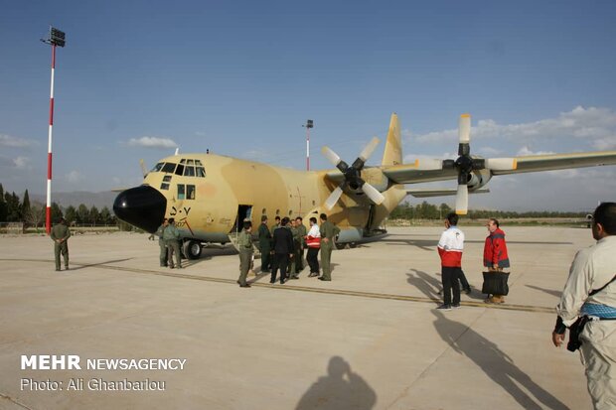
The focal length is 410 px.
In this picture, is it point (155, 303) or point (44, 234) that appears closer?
point (155, 303)

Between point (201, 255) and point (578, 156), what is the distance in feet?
52.7

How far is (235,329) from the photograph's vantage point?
627 centimetres

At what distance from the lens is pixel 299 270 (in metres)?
12.3

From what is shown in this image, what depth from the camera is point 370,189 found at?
18.8 m

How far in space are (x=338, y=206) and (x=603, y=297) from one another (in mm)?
17673

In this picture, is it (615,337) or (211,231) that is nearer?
(615,337)

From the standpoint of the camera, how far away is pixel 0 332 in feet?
19.8

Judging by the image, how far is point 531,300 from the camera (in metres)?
8.41

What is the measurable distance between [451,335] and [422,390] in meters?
2.15

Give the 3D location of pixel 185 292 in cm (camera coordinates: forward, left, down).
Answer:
(918, 273, 195)

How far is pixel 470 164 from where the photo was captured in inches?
703

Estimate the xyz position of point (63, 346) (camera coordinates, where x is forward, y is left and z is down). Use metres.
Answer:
(5.36, 3.19, 1.85)

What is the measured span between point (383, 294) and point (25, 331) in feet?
21.3

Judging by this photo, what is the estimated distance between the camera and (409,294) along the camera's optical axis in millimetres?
9023

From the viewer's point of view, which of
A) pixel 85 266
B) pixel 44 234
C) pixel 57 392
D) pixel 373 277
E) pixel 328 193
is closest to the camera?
pixel 57 392

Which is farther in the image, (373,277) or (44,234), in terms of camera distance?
(44,234)

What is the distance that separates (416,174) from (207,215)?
10.9 meters

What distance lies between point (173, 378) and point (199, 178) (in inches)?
427

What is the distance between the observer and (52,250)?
794 inches

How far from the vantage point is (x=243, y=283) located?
390 inches

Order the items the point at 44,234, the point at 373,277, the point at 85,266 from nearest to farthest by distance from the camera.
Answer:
1. the point at 373,277
2. the point at 85,266
3. the point at 44,234

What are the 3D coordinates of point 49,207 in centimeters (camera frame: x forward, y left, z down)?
(3247, 2040, 23)
